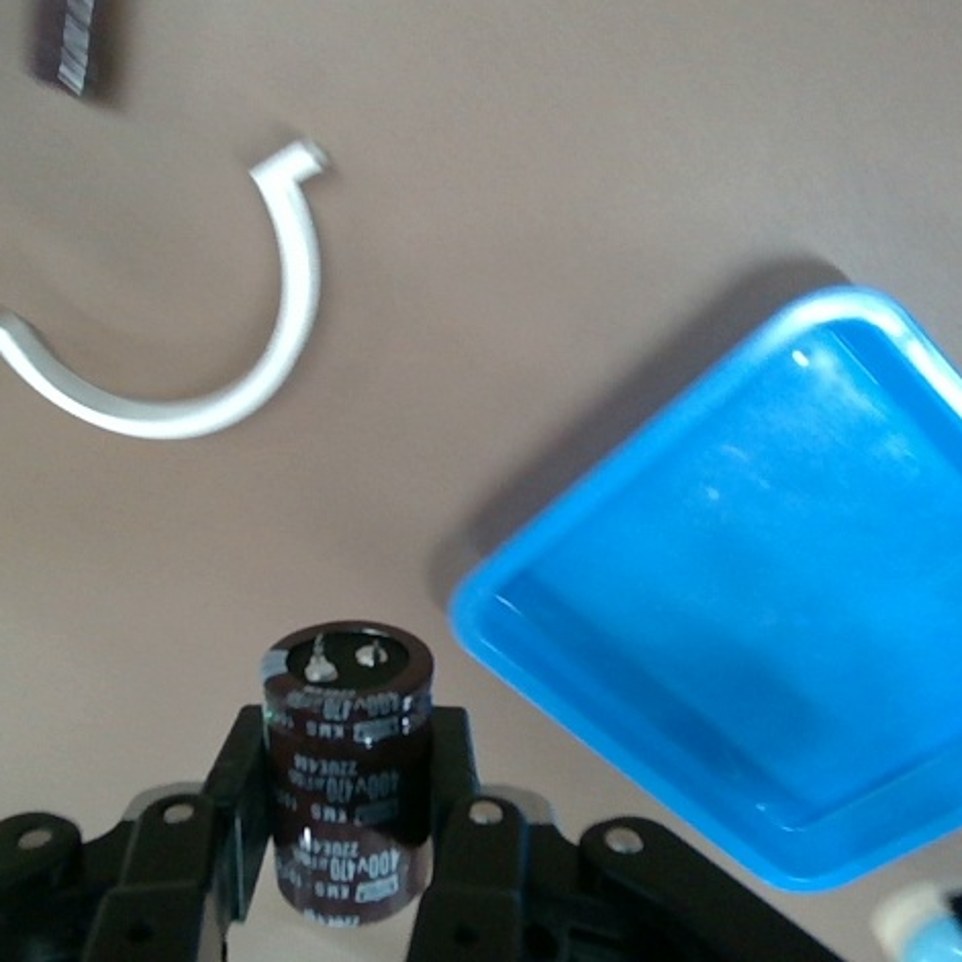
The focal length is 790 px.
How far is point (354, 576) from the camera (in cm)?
45.3
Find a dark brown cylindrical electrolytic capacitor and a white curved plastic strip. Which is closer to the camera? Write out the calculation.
Dark brown cylindrical electrolytic capacitor: pixel (348, 766), depth ≈ 13.2 cm
White curved plastic strip: pixel (246, 393), depth ≈ 37.9 cm
Comparison: 13.2 < 37.9
Closer to the camera: dark brown cylindrical electrolytic capacitor
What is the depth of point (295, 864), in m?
0.140
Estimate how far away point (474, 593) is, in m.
0.413
